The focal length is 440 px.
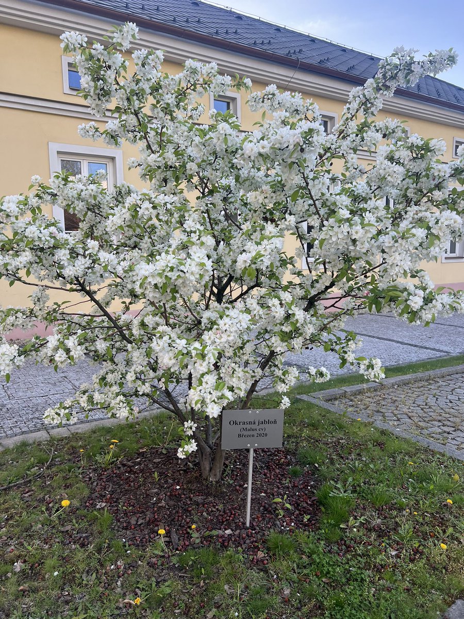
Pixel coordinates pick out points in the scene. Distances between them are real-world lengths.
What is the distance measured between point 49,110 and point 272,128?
21.7 feet

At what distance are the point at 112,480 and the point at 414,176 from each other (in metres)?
2.74

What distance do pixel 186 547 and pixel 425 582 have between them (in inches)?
48.8

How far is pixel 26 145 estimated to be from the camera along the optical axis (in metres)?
7.42

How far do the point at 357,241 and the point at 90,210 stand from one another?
1.63m

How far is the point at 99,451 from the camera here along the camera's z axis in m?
3.44

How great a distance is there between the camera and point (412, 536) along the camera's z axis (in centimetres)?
250

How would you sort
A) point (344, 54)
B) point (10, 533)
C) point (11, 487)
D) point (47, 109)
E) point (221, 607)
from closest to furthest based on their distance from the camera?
point (221, 607) → point (10, 533) → point (11, 487) → point (47, 109) → point (344, 54)

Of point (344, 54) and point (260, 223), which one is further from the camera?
point (344, 54)

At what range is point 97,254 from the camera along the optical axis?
2.36 meters

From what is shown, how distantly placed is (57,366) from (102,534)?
1.00 m

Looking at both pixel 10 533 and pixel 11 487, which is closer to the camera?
pixel 10 533

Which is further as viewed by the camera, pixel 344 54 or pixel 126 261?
pixel 344 54

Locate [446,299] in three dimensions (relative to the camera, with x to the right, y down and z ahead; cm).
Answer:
(102, -5, 207)

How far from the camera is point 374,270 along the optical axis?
2262 mm

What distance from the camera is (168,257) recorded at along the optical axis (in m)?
1.82

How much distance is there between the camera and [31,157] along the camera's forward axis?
7480mm

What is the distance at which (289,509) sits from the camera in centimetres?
276

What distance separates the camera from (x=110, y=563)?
2.28 metres

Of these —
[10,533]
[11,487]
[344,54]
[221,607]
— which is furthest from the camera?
[344,54]

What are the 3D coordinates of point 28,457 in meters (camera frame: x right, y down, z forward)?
(-1.58, 1.14, 3.37)

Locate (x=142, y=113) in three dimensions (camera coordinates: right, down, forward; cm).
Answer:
(-56, -123, 273)

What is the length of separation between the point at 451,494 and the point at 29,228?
9.99 feet
